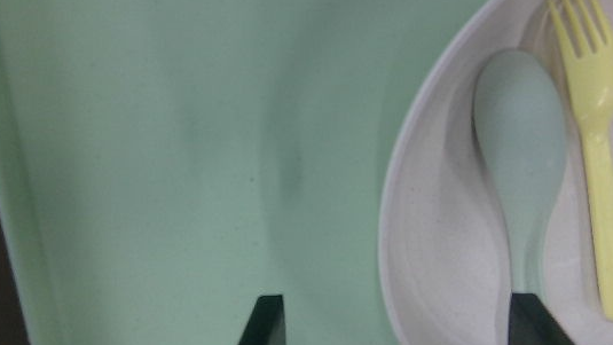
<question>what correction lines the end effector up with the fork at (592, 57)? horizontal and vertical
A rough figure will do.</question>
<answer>3 in to the right and 3 in up</answer>
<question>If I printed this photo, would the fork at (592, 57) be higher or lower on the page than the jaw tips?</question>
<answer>higher</answer>
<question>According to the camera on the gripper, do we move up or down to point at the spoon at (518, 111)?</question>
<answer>up</answer>
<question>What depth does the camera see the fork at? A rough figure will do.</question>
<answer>7 in</answer>
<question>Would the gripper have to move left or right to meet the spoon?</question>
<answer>right</answer>
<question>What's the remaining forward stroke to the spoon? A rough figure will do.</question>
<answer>2 in</answer>
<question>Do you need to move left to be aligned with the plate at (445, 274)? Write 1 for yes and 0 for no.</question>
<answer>0</answer>
